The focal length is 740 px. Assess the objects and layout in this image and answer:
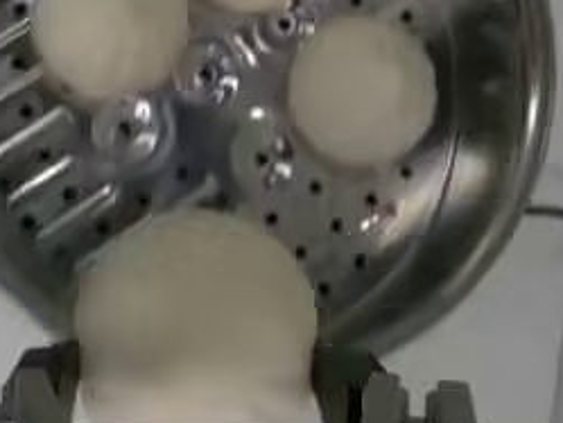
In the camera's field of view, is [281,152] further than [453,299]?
Yes

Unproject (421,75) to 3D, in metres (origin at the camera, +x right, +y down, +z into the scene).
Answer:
(0.067, -0.066, 0.374)

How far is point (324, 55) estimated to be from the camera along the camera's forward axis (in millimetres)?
372

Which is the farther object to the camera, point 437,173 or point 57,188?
point 437,173

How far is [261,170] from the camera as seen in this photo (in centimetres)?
38.5

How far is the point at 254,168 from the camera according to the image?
384 mm

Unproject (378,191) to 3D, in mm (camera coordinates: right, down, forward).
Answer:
(49, -11, 402)

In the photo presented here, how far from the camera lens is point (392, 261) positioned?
394 mm

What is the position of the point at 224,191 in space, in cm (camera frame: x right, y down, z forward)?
(-3.0, -1.0, 37.8)

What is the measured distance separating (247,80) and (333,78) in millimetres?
45

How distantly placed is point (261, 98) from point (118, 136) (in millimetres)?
77

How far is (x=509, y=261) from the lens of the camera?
1.951ft

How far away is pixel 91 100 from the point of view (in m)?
0.35

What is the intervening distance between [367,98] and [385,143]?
24 millimetres

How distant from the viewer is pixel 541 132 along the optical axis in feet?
1.17

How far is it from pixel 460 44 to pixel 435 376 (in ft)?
0.86

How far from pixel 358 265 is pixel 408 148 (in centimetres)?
6.5

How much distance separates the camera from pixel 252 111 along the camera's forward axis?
15.13 inches

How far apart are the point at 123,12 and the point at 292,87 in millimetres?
98

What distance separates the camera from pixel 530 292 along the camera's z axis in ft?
1.96
